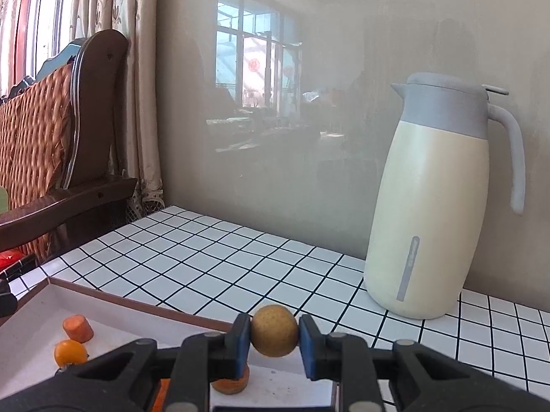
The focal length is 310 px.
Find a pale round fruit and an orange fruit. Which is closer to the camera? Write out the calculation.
Pale round fruit: at (274, 334), depth ≈ 12.6 cm
Orange fruit: at (69, 351), depth ≈ 22.9 cm
Depths: 12.6 < 22.9
Answer: pale round fruit
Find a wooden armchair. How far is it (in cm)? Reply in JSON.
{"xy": [46, 142], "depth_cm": 53.0}
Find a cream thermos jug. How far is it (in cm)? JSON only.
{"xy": [432, 197], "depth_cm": 27.9}
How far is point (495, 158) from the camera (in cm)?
33.3
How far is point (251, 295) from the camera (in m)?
0.38
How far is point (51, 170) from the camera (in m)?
0.52
